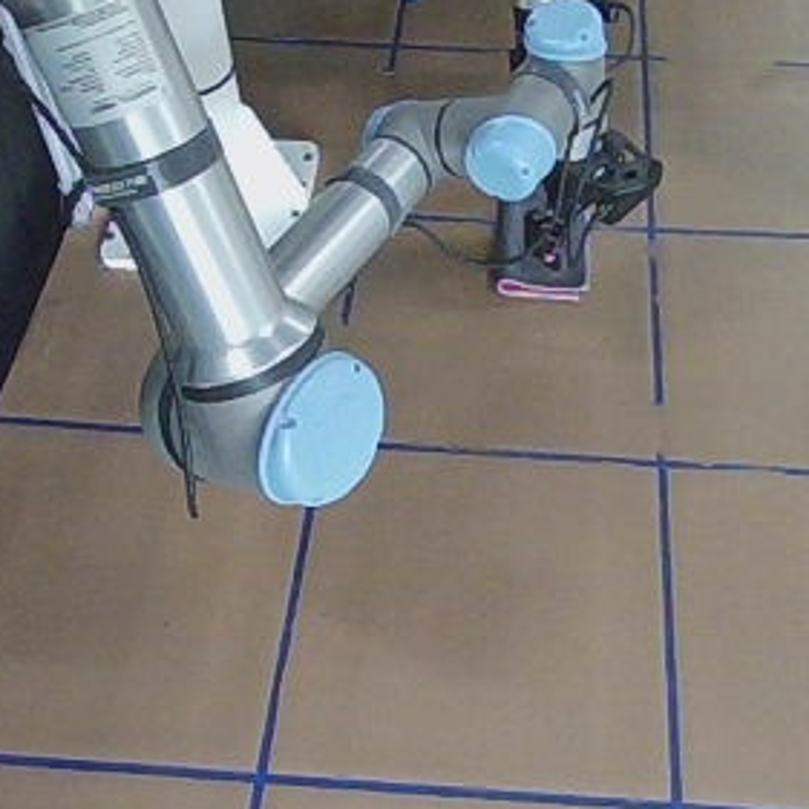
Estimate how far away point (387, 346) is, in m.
1.34
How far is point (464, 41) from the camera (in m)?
1.71
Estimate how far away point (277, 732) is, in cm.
105.0
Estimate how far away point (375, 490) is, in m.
1.22
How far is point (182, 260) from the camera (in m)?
0.71
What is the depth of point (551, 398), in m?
1.29
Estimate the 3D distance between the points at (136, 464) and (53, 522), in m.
0.11
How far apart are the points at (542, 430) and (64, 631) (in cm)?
57.4
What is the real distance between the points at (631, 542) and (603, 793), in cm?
28.6
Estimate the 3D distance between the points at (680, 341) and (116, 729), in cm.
80.8
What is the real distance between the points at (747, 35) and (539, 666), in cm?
117.6
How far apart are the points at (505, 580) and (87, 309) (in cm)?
66.2
